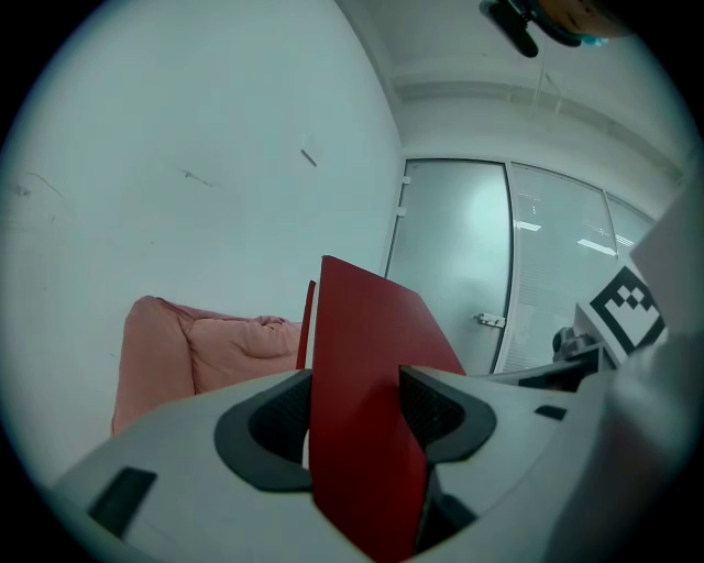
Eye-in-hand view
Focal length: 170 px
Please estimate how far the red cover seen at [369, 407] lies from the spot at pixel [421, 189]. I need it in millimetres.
1549 mm.
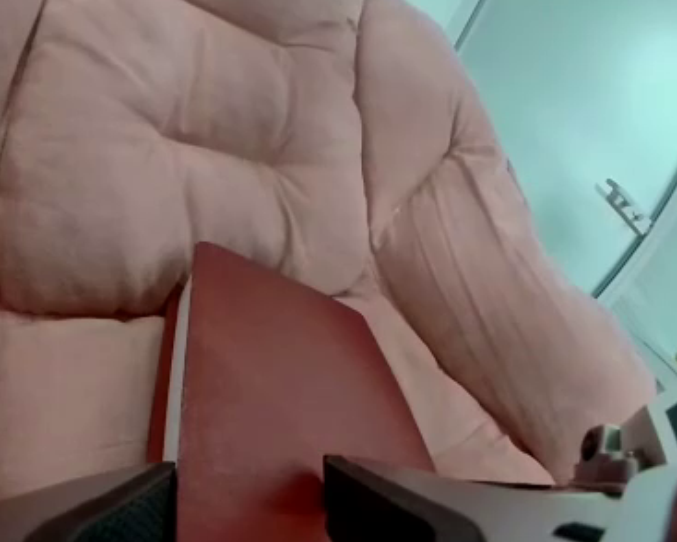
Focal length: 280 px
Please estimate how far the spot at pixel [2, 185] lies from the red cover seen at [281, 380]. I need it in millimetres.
171 mm.
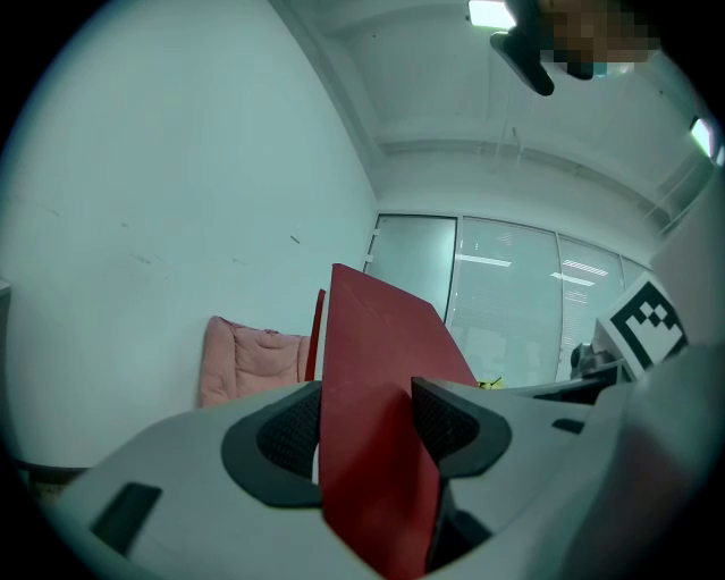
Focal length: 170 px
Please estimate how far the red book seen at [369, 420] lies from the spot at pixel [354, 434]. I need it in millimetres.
13 mm.
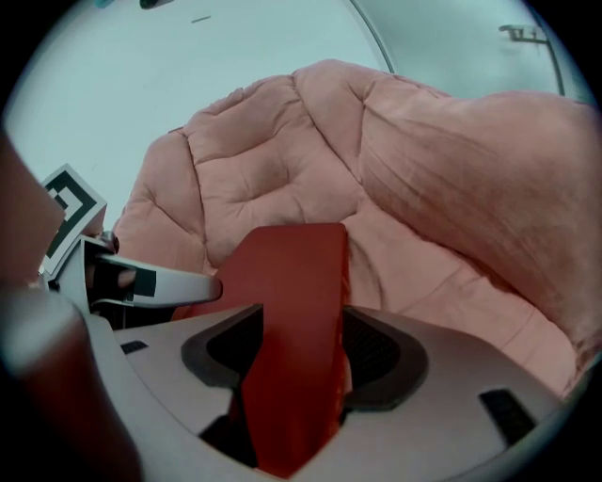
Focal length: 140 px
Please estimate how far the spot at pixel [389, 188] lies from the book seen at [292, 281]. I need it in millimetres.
166 mm.
